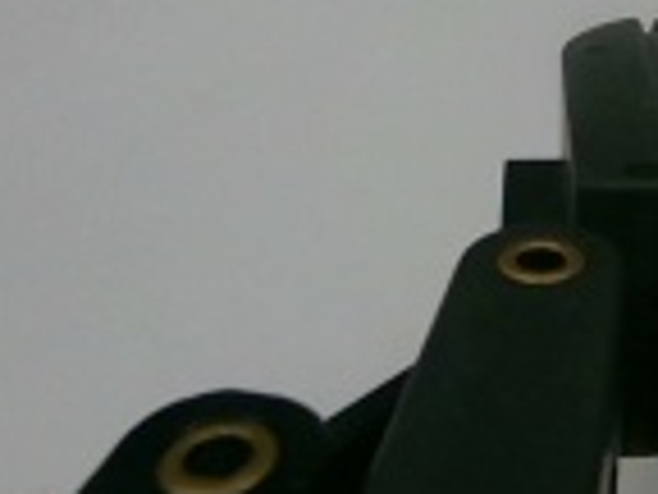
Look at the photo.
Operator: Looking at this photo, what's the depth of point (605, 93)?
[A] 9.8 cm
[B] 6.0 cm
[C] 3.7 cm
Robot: [A]
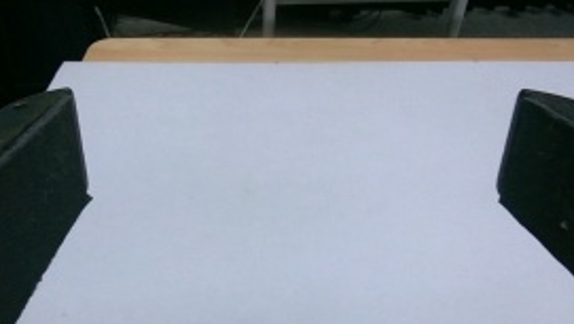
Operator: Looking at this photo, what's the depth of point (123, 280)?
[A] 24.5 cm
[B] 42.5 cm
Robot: [A]
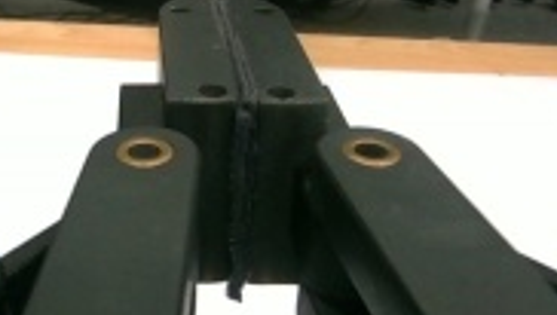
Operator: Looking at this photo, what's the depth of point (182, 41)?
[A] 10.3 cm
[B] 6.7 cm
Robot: [A]
